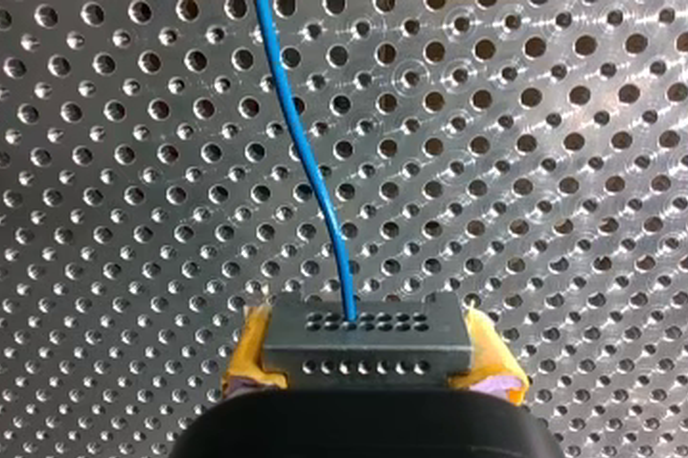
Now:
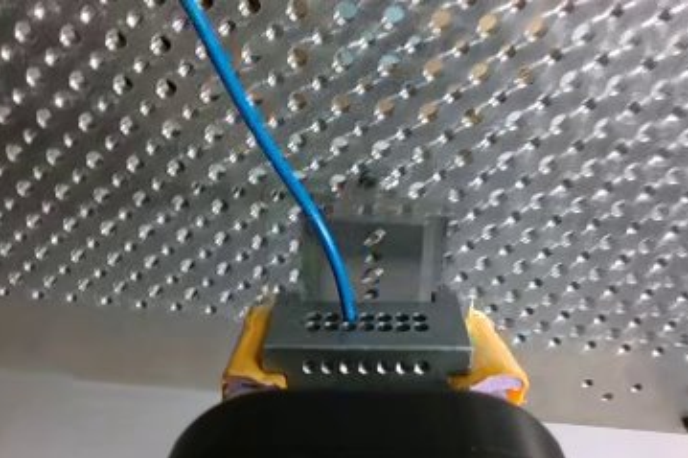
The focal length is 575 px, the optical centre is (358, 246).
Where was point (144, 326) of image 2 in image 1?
out of view
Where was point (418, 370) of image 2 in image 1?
moved
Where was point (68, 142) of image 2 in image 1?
out of view
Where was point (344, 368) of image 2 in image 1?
moved
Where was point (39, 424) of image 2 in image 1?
out of view
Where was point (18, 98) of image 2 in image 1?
out of view
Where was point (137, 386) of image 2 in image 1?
out of view
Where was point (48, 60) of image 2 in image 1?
out of view
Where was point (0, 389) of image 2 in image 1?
out of view
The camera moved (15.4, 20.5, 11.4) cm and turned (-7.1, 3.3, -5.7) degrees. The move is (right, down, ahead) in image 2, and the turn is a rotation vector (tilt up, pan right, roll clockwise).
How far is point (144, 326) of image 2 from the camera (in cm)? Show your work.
Match in image 1: out of view, so can't triangulate
Depth by eye ~ 34.8 cm
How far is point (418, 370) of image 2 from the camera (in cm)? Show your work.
Match in image 1: it moved, so can't triangulate
Depth by eye ~ 11.4 cm
